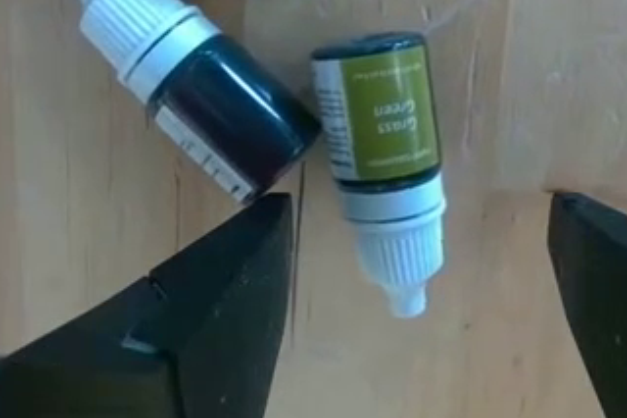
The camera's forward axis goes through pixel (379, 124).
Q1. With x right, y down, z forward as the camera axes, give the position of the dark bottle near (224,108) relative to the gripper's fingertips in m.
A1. -0.035, -0.020, -0.007

